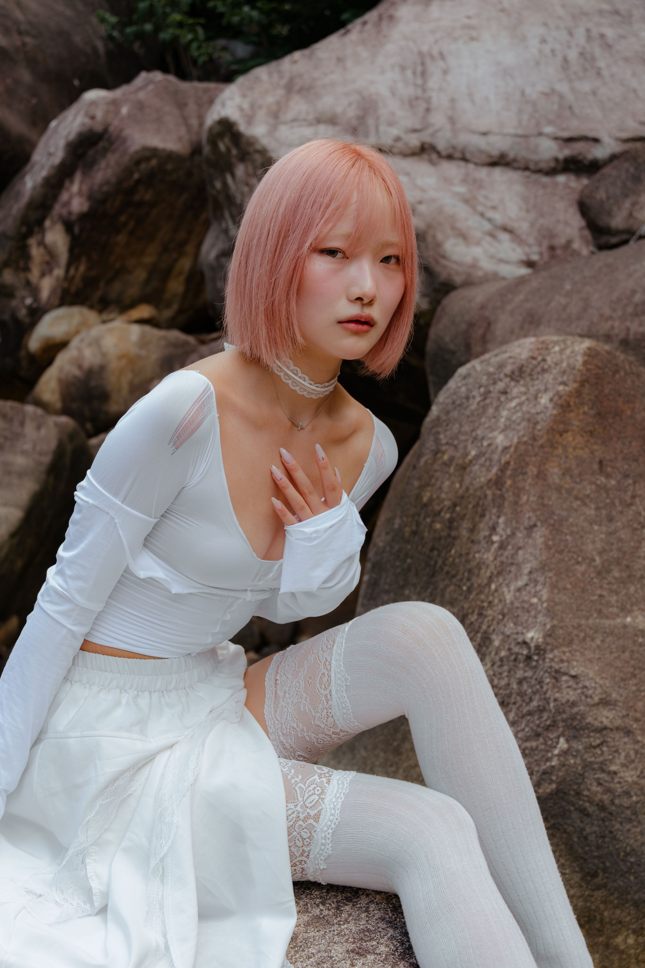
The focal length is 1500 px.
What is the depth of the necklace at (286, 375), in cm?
163.0
